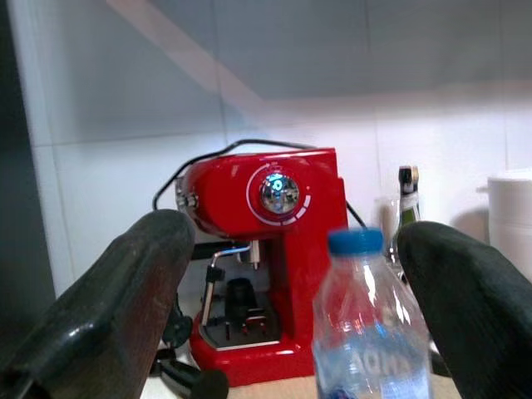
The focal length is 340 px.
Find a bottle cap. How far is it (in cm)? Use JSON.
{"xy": [357, 241], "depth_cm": 17.7}
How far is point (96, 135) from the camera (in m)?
0.554
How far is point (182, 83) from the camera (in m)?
0.573
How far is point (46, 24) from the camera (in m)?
0.527
